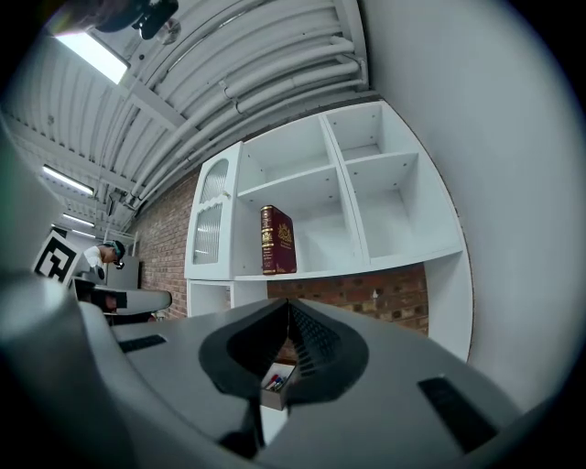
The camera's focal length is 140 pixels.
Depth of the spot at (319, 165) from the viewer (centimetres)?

69.2 cm

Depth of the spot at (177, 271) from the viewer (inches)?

41.0 in

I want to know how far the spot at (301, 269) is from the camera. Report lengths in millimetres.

604 mm

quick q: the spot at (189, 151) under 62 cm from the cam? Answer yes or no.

No

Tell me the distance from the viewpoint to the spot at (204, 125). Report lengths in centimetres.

119.3 cm

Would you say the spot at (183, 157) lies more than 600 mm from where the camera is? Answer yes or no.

Yes

